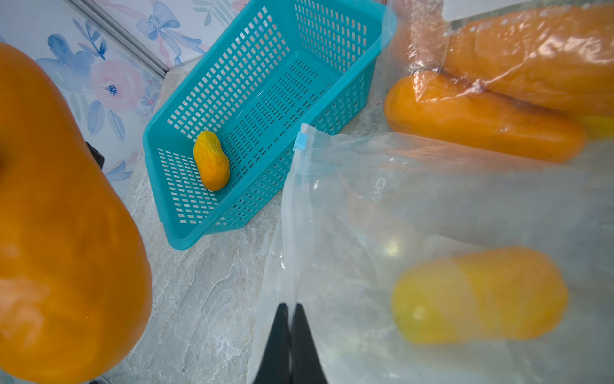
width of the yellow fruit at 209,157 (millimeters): 52
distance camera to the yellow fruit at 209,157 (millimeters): 377
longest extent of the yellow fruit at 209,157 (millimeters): 114
